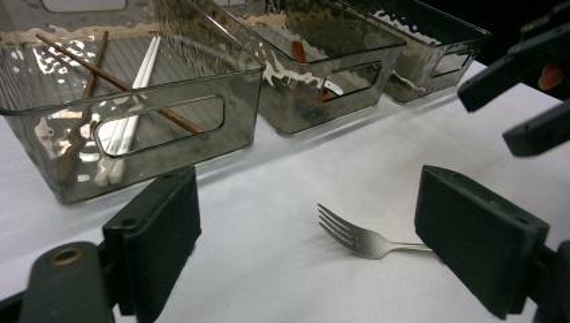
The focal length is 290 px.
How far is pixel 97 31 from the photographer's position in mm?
353

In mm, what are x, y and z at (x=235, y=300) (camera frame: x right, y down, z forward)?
(-28, 80, 167)

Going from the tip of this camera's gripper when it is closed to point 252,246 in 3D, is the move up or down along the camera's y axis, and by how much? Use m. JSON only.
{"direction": "down", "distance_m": 0.049}

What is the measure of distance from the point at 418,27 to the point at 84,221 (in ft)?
1.667

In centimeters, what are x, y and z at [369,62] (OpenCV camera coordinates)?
(8.1, -9.5, 28.0)

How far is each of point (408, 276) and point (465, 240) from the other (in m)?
0.139

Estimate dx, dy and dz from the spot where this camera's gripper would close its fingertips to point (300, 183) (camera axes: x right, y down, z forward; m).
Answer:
(0.003, 0.011, 0.128)

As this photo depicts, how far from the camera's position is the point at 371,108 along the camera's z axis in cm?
34.8

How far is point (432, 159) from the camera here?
0.973 feet

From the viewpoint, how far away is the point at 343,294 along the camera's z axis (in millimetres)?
181

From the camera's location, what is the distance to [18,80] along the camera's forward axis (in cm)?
24.4

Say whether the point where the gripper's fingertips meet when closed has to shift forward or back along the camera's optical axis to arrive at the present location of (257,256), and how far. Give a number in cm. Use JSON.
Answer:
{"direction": "forward", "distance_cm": 7.6}

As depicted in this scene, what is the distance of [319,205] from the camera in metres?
0.225

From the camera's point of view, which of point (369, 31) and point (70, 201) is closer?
point (70, 201)

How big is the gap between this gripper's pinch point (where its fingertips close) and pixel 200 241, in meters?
0.109

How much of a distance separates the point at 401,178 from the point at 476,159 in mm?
109

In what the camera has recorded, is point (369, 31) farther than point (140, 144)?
Yes

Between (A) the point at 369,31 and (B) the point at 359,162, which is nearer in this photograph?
(B) the point at 359,162

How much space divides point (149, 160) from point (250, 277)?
10.7 cm

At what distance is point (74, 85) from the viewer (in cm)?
28.2

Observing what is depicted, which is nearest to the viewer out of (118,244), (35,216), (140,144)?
(118,244)

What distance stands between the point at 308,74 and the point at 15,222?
0.728 feet

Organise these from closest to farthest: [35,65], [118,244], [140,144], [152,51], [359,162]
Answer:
[118,244] → [140,144] → [359,162] → [35,65] → [152,51]

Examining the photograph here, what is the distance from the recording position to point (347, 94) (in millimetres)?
299

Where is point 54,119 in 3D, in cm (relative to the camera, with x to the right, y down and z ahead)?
(-11.9, -2.2, 15.0)

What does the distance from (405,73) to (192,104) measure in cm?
24.8

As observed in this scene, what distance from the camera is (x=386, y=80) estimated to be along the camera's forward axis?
1.065ft
